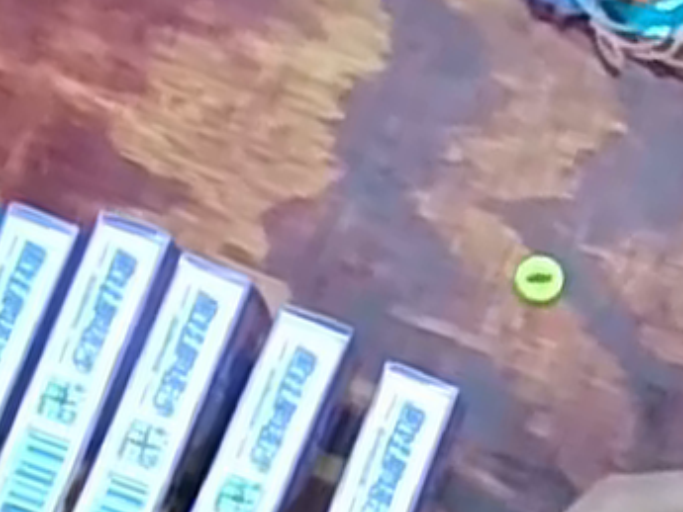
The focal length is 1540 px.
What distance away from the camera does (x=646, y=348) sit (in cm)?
47.9

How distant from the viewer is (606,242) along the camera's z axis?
0.490 meters

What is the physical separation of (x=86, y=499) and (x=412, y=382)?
0.091m

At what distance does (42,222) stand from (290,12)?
0.130 meters

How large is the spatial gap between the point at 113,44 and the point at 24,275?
0.117 m

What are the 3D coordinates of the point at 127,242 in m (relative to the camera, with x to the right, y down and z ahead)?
(-0.058, -0.004, 0.425)

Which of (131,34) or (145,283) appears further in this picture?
(131,34)

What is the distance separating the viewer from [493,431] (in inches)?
18.65

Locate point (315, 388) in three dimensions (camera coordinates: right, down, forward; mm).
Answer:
(-7, 35, 412)

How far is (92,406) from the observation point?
41.2 cm

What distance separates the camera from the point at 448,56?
51.1cm

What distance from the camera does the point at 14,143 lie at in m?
0.507

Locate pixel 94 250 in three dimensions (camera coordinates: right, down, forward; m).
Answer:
(-0.067, -0.002, 0.424)

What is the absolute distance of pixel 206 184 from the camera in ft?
1.637

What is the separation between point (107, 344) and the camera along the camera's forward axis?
0.417m

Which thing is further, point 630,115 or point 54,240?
point 630,115

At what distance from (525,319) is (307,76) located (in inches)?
4.25

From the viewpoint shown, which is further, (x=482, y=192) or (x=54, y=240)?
(x=482, y=192)

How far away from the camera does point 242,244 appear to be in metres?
0.492

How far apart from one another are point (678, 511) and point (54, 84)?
0.839 feet

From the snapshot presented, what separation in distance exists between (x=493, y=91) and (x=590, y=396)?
0.106m
